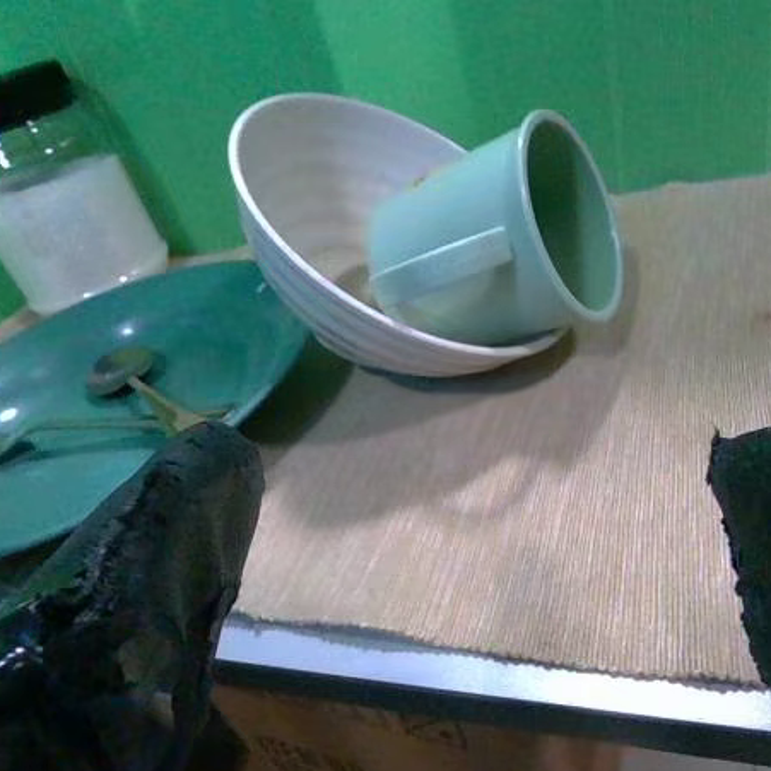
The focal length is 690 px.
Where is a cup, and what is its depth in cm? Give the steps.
Location: (498, 252)
Endpoints: (471, 153), (511, 340)
Span in pixels = √((511 - 471)² + (340 - 153)²) = 191 px
Actual span ≈ 7.3 cm
Distance from the camera = focal length · actual span / span in pixels = 690 · 7.3 / 191 = 26.4 cm
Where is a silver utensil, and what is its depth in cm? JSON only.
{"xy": [118, 368], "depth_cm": 37.6}
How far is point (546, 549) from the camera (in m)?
0.225
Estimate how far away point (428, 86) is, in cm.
42.0
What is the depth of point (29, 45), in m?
0.499
